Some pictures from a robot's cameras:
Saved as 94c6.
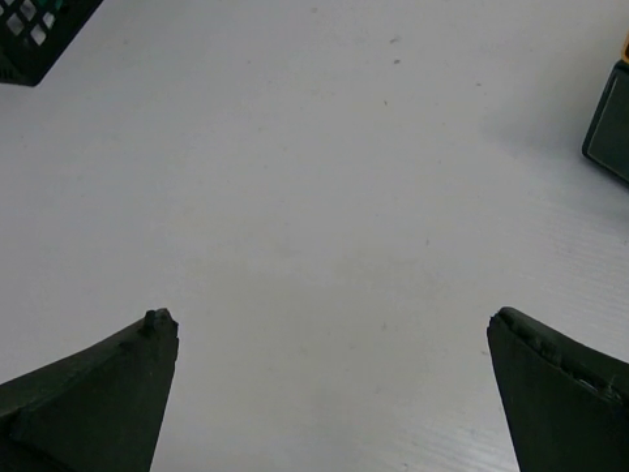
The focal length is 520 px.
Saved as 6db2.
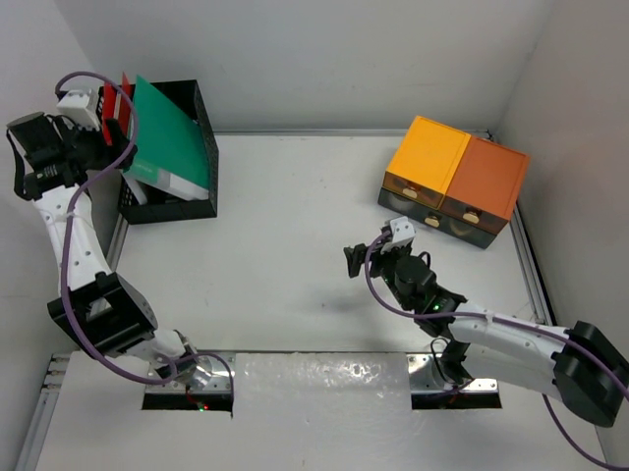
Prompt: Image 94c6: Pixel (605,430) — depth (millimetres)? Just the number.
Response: 82

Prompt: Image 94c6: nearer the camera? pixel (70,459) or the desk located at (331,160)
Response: pixel (70,459)

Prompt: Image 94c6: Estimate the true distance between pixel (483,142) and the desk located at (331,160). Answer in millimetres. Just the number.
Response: 108

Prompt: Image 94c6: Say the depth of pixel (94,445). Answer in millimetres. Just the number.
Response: 99

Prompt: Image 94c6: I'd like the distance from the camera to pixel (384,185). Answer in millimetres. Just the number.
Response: 353

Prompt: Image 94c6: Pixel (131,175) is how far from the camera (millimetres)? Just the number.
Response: 398

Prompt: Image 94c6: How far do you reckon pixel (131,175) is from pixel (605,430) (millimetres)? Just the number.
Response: 376

